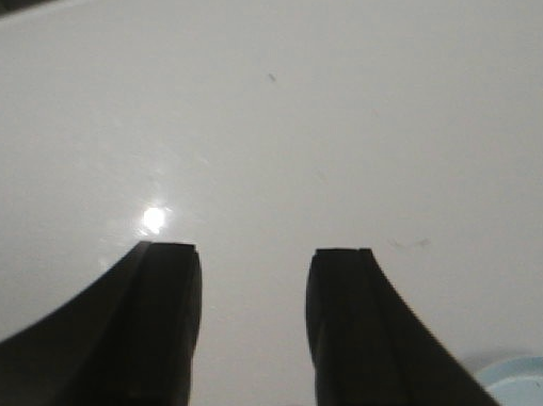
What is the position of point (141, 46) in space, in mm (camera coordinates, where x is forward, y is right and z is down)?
(555, -141, -170)

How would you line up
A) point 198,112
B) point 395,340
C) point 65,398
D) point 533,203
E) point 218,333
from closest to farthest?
point 65,398 → point 395,340 → point 218,333 → point 533,203 → point 198,112

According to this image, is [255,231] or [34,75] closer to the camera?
[255,231]

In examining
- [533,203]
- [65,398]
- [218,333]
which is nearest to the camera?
[65,398]

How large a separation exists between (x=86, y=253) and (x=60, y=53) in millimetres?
230

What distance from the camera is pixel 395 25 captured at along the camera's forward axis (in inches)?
21.78

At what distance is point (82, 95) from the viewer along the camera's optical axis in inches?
21.07

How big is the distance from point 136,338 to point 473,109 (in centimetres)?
49.3

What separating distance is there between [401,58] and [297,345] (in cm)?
30.7

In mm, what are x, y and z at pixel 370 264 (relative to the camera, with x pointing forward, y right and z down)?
(111, 21, 13)

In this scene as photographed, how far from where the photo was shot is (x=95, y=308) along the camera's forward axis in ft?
0.285

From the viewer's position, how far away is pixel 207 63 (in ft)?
1.786

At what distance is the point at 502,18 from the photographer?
55.1 cm

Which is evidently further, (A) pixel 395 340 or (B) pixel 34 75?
(B) pixel 34 75

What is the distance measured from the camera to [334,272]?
4.22 inches

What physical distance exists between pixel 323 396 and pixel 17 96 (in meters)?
0.544

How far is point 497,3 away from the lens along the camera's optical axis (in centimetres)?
55.8

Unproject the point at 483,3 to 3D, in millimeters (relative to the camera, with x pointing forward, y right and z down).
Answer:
(559, 229, -215)

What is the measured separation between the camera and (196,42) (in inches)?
21.82

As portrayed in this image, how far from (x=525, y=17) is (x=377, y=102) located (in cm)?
19.2

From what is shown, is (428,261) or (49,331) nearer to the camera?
(49,331)

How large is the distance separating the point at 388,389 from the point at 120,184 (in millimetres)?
453

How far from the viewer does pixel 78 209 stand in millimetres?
490
